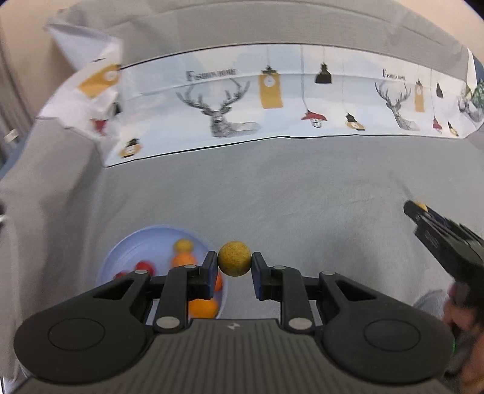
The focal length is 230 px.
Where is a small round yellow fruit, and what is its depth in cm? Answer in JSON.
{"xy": [234, 255], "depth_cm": 13.8}
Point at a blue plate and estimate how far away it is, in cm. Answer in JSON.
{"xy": [152, 244], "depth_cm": 34.0}
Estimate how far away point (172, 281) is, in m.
0.087
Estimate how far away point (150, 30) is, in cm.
40.3
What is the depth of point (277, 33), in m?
0.457
